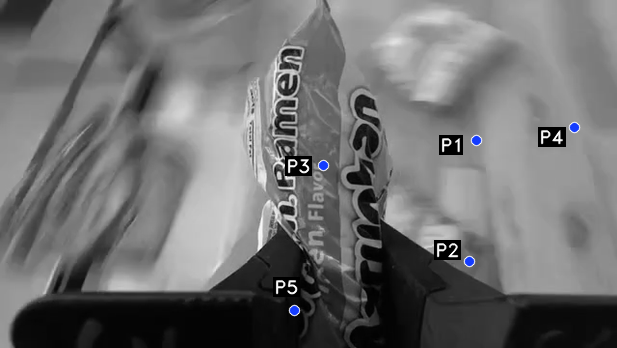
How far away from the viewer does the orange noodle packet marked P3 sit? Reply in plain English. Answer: The orange noodle packet marked P3 has a depth from the camera of 7.9 cm.
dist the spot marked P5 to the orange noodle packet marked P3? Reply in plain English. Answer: The spot marked P5 and the orange noodle packet marked P3 sit about 3.5 cm from each other.
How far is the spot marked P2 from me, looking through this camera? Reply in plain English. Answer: The z-distance from the camera to the spot marked P2 is 24.6 cm.
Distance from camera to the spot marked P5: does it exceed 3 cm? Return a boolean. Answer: True
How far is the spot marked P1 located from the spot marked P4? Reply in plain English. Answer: The distance from the spot marked P1 to the spot marked P4 is 9.1 cm.
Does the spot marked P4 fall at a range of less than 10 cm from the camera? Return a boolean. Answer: False
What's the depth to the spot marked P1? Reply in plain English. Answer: The depth at the spot marked P1 is 31.7 cm.
